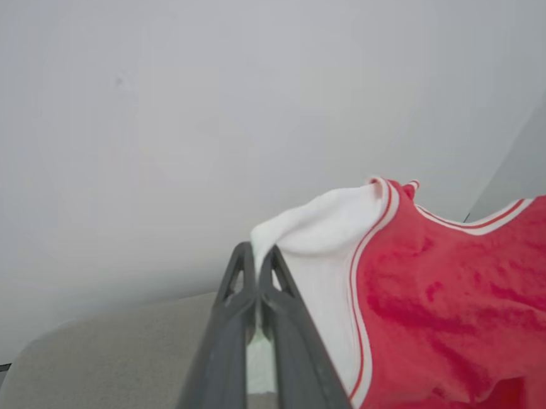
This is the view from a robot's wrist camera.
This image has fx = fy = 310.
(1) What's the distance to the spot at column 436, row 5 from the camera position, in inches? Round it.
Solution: 16 inches.
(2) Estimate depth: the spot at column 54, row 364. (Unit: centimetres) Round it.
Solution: 43 centimetres.
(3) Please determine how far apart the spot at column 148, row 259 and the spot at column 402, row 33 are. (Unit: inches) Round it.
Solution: 23 inches.
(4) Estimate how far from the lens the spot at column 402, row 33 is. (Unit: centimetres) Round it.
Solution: 43 centimetres.
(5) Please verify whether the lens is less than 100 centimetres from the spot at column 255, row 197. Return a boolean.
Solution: True
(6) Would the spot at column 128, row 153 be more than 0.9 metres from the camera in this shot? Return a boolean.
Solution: False
